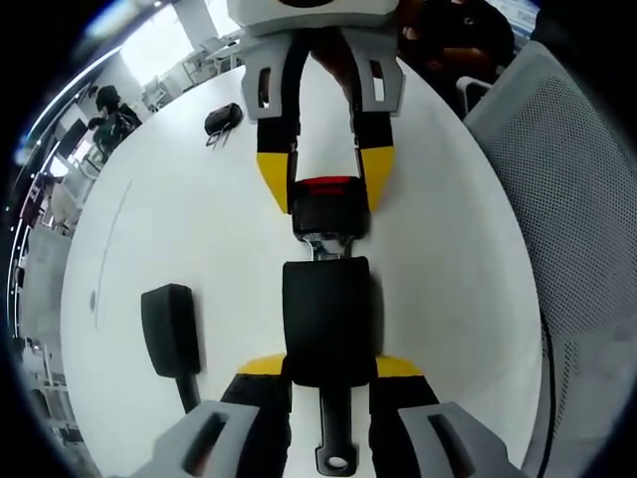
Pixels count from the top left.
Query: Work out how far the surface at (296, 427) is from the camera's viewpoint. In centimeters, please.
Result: 11.0
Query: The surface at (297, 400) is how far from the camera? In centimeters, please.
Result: 11.7
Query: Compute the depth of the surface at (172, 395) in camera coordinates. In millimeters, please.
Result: 123
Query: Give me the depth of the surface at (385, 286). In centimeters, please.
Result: 13.7
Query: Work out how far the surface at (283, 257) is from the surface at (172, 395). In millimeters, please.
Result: 174
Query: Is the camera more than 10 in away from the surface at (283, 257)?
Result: Nope
